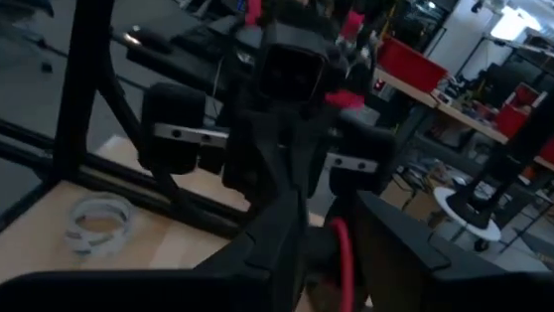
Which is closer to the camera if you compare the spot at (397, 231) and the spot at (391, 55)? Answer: the spot at (397, 231)
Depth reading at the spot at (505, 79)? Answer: 3.46 metres
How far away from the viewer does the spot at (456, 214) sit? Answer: 1.58 metres
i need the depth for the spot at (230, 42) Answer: 1.01 metres
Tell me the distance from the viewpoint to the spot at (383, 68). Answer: 2.12 metres
